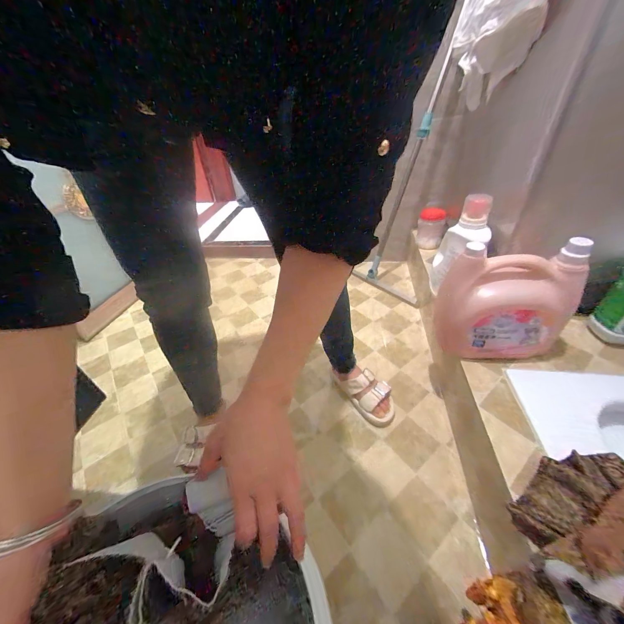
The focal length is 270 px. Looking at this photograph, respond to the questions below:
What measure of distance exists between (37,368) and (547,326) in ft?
2.62

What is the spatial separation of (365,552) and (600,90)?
0.88 meters

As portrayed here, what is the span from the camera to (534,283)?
20.97 inches

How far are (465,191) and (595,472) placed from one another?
80.7cm

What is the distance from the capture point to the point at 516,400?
1.790ft

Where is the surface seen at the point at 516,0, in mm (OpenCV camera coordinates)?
(358, -545, 470)

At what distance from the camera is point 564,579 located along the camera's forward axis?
10.97 inches

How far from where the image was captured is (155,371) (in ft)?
2.81

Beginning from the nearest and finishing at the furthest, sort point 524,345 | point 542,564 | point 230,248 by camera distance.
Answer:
point 542,564 < point 524,345 < point 230,248

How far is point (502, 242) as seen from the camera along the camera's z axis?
0.69 m

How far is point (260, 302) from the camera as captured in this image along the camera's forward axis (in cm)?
119.4

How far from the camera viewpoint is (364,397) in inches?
29.17

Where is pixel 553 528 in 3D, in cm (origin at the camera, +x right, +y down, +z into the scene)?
(32.1, 28.9, 35.8)

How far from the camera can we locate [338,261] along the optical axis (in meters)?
0.28

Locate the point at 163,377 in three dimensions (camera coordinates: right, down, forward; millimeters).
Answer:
(-470, 209, 853)

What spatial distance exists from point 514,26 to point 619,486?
0.79m

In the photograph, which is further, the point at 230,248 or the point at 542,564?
the point at 230,248

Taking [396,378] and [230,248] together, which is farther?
[230,248]

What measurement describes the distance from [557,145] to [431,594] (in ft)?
2.81

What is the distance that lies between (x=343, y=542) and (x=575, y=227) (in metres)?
0.77

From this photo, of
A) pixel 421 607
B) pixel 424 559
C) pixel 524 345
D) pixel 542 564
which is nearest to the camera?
pixel 542 564

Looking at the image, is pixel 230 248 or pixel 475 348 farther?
pixel 230 248

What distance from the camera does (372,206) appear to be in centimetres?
24.7
